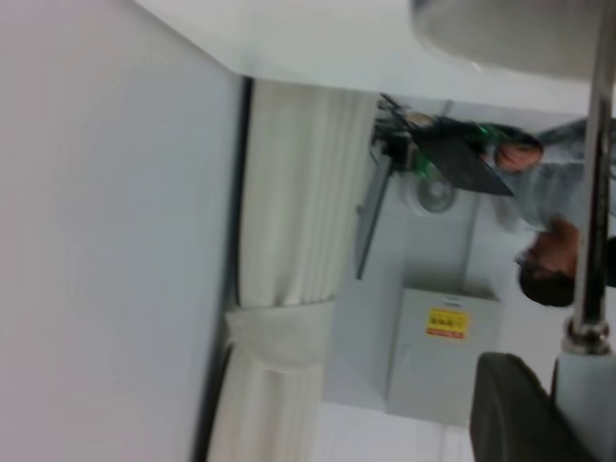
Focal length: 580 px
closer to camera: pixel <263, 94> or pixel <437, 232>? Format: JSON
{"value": "pixel <263, 94>"}
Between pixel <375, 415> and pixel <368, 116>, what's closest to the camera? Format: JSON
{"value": "pixel <368, 116>"}
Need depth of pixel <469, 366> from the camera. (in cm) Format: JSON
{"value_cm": 325}
